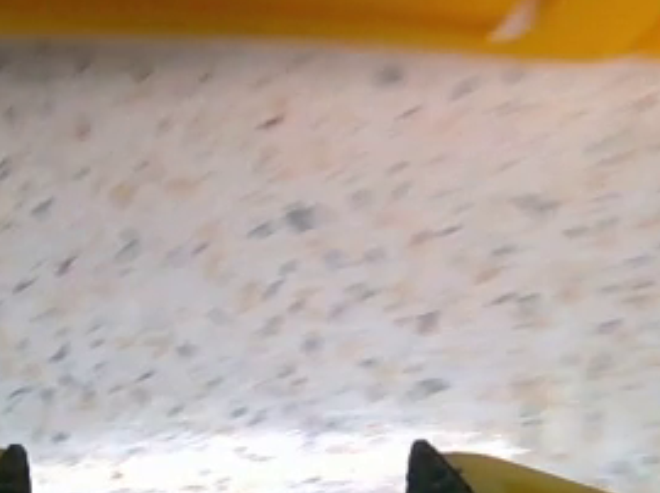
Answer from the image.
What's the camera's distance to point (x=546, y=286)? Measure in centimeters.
16.8

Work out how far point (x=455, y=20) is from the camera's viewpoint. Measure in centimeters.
11.5

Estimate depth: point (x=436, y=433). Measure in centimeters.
16.9

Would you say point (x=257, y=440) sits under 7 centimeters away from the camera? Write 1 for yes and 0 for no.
0

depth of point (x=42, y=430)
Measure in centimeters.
15.0

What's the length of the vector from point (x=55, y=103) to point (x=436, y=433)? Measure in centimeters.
8.5

